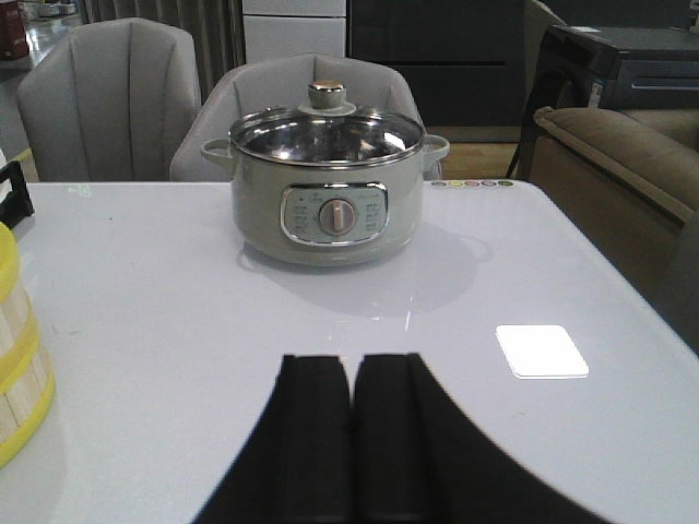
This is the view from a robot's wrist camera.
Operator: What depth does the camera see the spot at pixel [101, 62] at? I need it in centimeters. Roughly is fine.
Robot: 140 cm.
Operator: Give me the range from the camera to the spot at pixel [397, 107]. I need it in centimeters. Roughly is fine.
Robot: 97 cm or so.
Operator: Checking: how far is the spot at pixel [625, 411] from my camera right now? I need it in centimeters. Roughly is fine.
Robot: Depth: 46 cm.
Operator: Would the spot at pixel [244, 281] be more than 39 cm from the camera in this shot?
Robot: Yes
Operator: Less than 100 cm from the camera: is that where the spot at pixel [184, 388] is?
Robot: Yes
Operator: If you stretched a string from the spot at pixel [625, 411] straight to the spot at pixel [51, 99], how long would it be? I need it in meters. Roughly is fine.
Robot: It comes to 1.45 m.
